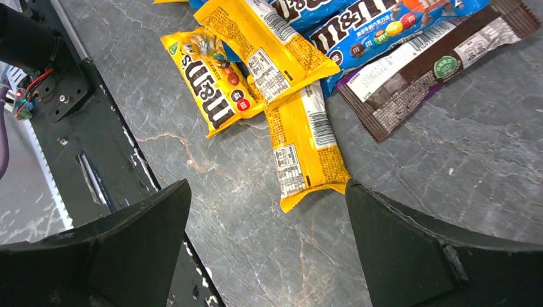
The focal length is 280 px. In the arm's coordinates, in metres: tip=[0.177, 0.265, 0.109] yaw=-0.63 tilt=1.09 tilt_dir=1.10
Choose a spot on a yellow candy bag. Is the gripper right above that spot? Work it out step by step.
Yellow candy bag: pixel (312, 171)
Where the gripper would land: (297, 191)
Error right in the picture ≈ 0.013 m
Error up in the picture ≈ 0.017 m
Picture right, in the arm's axes = (cos(yaw), sin(yaw)) = (cos(-0.63), sin(-0.63)) = (0.808, -0.589)
Picture up, in the arm's axes = (-sin(yaw), cos(yaw)) = (0.589, 0.808)
Move = error right × picture right + error up × picture up = 0.013 × (0.808, -0.589) + 0.017 × (0.589, 0.808) = (0.021, 0.006) m
New position = tip + move = (0.177, 0.265) + (0.021, 0.006) = (0.198, 0.271) m
Length of the move = √(0.021² + 0.006²) = 0.022 m
Lined up (within 0.02 m)? 0.022 ≥ 0.02, so no
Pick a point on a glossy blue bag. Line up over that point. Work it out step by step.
Glossy blue bag: pixel (376, 23)
Where the gripper would land: (297, 191)
Error right in the picture ≈ 0.067 m
Error up in the picture ≈ 0.126 m
Picture right, in the arm's axes = (cos(yaw), sin(yaw)) = (cos(-0.63), sin(-0.63)) = (0.808, -0.589)
Picture up, in the arm's axes = (-sin(yaw), cos(yaw)) = (0.589, 0.808)
Move = error right × picture right + error up × picture up = 0.067 × (0.808, -0.589) + 0.126 × (0.589, 0.808) = (0.128, 0.062) m
New position = tip + move = (0.177, 0.265) + (0.128, 0.062) = (0.305, 0.327) m
Length of the move = √(0.128² + 0.062²) = 0.142 m
Lined up before moving (within 0.02 m)? 0.142 ≥ 0.02, so no
